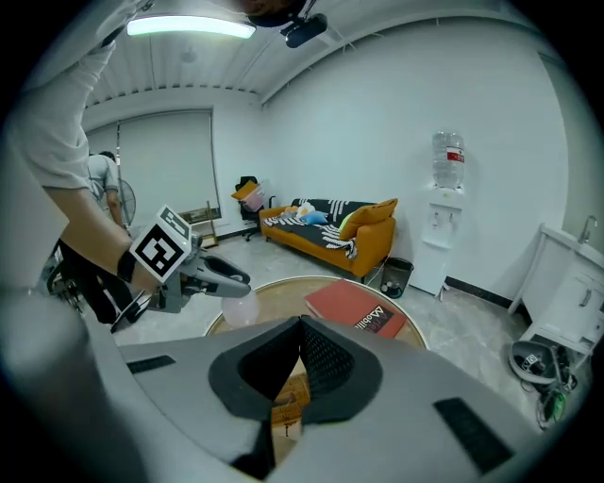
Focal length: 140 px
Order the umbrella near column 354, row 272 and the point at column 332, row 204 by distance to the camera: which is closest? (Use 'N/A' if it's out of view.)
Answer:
N/A
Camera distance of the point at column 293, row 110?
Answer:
1.80 metres
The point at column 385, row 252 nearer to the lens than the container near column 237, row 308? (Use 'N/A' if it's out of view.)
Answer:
no
